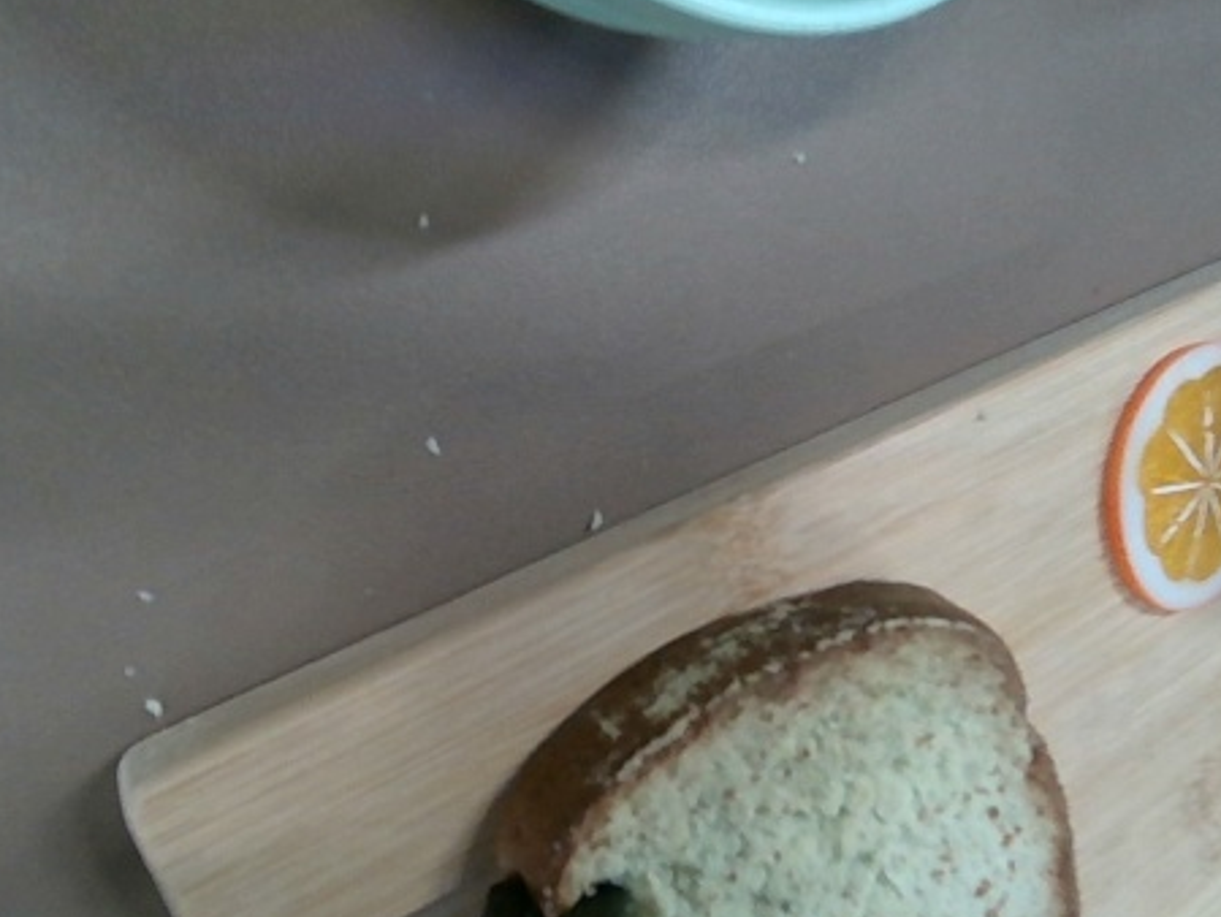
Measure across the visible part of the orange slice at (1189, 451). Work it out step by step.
Physical span ≈ 5.7 cm
Edges: (1189, 348), (1189, 609)
Span in the image = 609 − 348 = 261 px
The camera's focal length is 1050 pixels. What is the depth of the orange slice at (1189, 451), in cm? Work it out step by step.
Depth = focal length × physical span / span in the image = 1050 × 5.7 / 261 = 22.9 cm
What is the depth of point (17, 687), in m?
0.137
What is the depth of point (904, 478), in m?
0.189
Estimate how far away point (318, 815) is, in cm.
14.7
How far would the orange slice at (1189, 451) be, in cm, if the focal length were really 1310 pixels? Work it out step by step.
Depth = focal length × physical span / span in the image = 1310 × 5.7 / 261 = 28.6 cm
